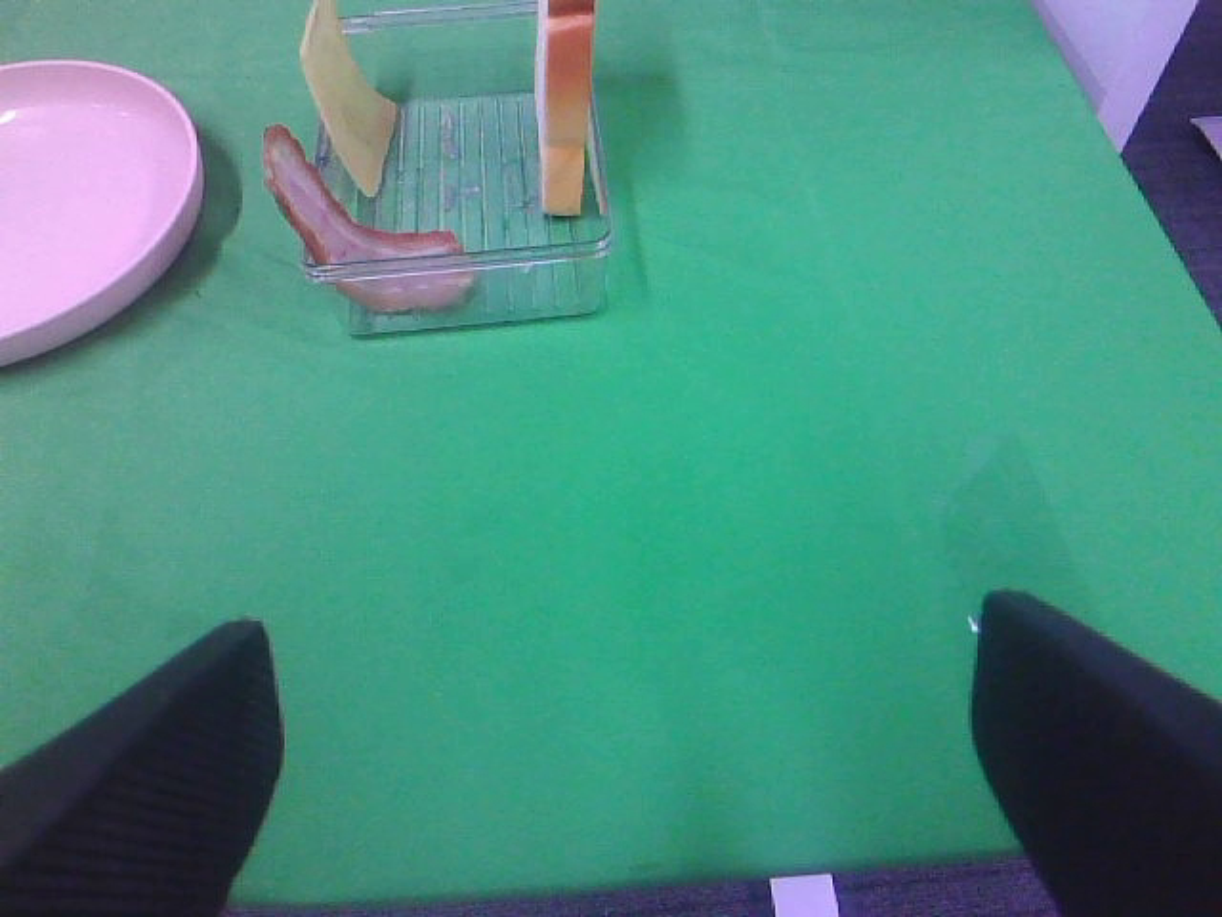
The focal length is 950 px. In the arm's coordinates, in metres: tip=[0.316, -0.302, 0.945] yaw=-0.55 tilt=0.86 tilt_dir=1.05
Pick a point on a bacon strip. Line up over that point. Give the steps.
Bacon strip: at (333, 237)
Spot straight below the gripper: (617, 842)
Error right in the image ≈ -0.122 m
Error up in the image ≈ 0.242 m
Image right, in the arm's axes = (cos(yaw), sin(yaw)) = (cos(-0.55), sin(-0.55)) = (0.853, -0.523)
Image up, in the arm's axes = (-sin(yaw), cos(yaw)) = (0.523, 0.853)
Move = error right × image right + error up × image up = -0.122 × (0.853, -0.523) + 0.242 × (0.523, 0.853) = (0.023, 0.270) m
Target = tip + move = (0.316, -0.302) + (0.023, 0.270) = (0.339, -0.032) m
Length of the move = √(0.023² + 0.270²) = 0.271 m
Lined up to begin with (within 0.02 m)? 0.271 ≥ 0.02, so no
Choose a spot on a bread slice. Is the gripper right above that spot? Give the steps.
Bread slice: at (569, 109)
Spot straight below the gripper: (617, 842)
Error right in the image ≈ -0.018 m
Error up in the image ≈ 0.300 m
Image right, in the arm's axes = (cos(yaw), sin(yaw)) = (cos(-0.55), sin(-0.55)) = (0.853, -0.523)
Image up, in the arm's axes = (-sin(yaw), cos(yaw)) = (0.523, 0.853)
Move = error right × image right + error up × image up = -0.018 × (0.853, -0.523) + 0.300 × (0.523, 0.853) = (0.142, 0.265) m
Target = tip + move = (0.316, -0.302) + (0.142, 0.265) = (0.458, -0.037) m
Length of the move = √(0.142² + 0.265²) = 0.301 m
Lined up (within 0.02 m)? 0.301 ≥ 0.02, so no
